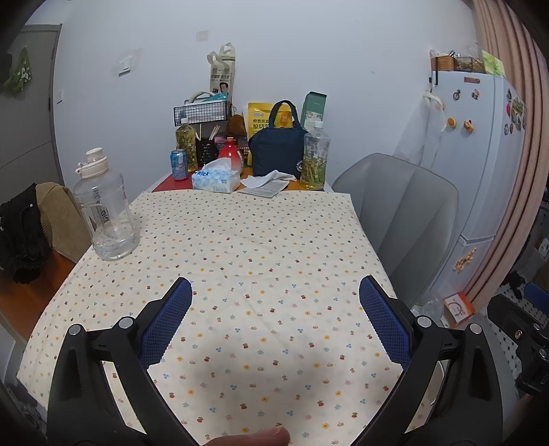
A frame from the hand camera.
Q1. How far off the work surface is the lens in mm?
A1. 271

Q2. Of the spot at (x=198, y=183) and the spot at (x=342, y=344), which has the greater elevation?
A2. spot at (x=198, y=183)

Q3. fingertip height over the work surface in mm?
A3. 174

